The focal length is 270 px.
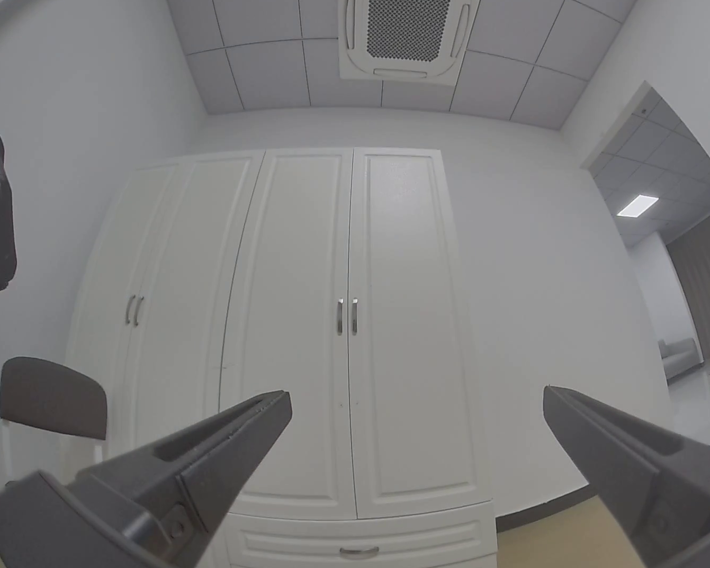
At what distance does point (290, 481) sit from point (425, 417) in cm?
43.4

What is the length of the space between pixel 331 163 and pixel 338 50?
1282 millimetres

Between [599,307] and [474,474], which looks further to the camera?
[599,307]

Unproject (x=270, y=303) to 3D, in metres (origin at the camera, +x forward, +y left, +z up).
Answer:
(0.901, 0.275, -0.065)

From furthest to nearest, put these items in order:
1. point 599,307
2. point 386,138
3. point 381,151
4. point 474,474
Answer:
point 386,138
point 599,307
point 381,151
point 474,474

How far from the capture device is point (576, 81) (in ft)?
4.853

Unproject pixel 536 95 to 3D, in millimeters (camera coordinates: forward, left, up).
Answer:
(1713, -1522, 1654)

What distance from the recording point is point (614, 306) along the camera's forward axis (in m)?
1.306

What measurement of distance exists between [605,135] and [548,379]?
202.7 centimetres

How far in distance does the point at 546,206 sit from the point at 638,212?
11.927 ft

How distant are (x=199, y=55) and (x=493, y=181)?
2473mm

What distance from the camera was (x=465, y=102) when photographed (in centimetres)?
193.3

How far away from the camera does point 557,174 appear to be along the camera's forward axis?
1.742 meters

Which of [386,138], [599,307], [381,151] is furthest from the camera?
[386,138]

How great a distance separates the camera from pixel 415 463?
0.705 metres

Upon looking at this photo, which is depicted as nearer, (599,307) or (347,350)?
(347,350)

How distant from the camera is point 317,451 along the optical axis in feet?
2.421

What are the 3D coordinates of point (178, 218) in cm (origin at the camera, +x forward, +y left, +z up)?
(104.4, 73.6, 25.0)

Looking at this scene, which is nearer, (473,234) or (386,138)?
(473,234)

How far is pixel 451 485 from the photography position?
2.197ft

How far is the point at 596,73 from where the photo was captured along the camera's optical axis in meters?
1.329

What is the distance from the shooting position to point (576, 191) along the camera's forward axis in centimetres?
167.2

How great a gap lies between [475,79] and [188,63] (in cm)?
233.0
